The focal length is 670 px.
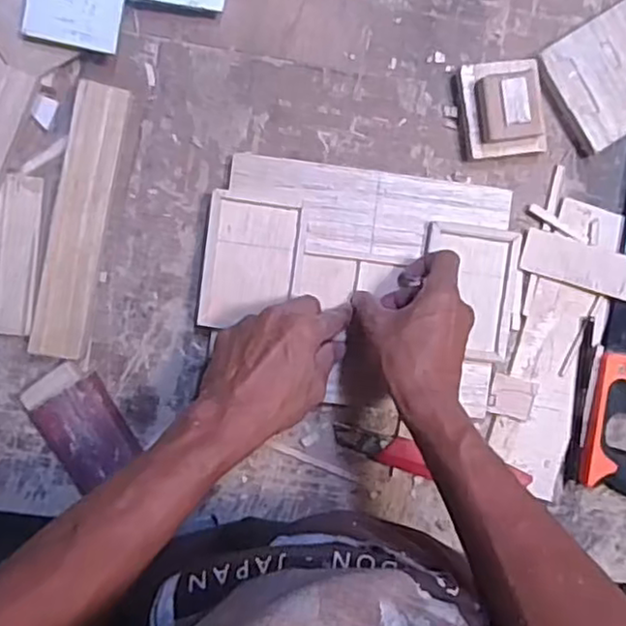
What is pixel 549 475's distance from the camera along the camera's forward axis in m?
0.599

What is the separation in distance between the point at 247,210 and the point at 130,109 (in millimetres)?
131

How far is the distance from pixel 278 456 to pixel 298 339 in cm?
16.0

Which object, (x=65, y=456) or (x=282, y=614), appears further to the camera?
(x=65, y=456)

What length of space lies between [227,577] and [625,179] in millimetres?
467

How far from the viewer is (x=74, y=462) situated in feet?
1.858

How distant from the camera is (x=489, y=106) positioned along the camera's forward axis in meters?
0.543

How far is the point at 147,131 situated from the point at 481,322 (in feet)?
1.081

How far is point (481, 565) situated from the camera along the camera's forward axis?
15.27 inches

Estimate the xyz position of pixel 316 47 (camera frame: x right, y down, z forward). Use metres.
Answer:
(0.005, -0.231, 0.571)

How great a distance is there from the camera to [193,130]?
0.574 m

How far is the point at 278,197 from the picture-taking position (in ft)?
1.836

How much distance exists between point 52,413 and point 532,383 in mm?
410

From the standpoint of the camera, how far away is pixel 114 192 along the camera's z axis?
0.562 meters

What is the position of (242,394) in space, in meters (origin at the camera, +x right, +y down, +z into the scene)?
(-0.047, 0.055, 0.460)

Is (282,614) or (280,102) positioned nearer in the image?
(282,614)

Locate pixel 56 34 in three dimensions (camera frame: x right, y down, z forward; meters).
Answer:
(-0.200, -0.220, 0.526)

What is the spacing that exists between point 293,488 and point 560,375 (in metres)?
0.259

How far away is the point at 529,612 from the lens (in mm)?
353

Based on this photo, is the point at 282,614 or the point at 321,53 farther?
the point at 321,53

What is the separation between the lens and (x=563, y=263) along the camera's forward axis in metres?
0.581
